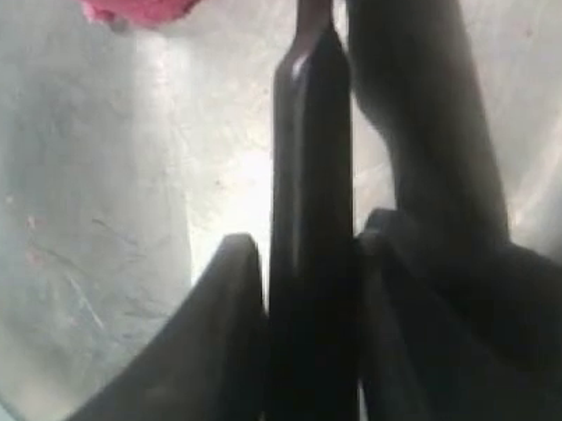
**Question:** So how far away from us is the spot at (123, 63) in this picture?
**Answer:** 16 centimeters

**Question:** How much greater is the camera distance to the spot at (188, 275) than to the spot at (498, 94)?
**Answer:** 4 centimeters

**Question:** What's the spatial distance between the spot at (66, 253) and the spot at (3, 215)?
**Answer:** 3 centimeters

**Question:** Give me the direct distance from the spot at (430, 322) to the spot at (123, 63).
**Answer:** 10 centimeters

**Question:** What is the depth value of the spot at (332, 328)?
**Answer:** 11 centimeters

